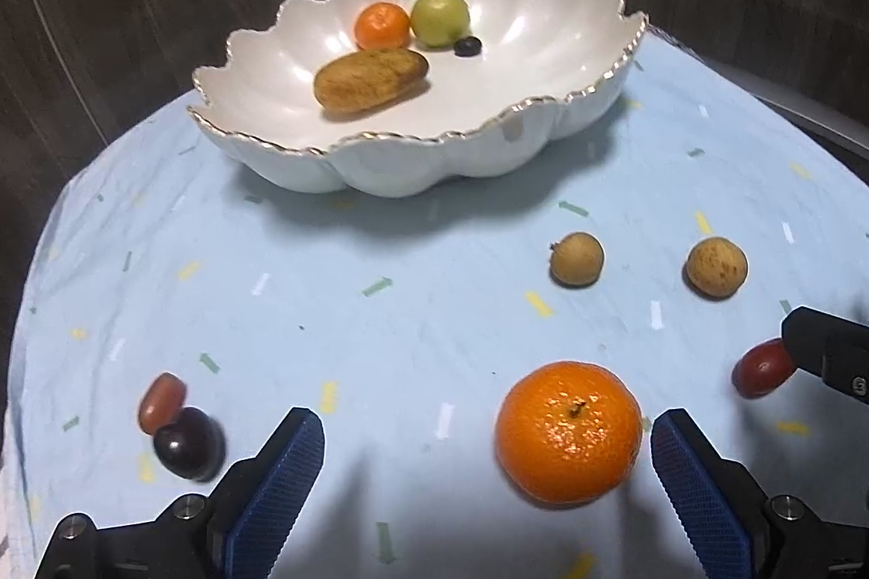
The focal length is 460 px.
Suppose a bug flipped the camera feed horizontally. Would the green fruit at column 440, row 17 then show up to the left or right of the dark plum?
left
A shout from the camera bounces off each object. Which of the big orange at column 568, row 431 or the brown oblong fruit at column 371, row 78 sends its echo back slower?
the brown oblong fruit
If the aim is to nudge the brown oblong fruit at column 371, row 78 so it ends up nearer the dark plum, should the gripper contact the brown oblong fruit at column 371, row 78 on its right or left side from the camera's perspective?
right
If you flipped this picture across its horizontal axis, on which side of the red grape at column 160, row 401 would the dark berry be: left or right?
right
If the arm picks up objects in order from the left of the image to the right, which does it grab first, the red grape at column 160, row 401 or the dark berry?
the red grape
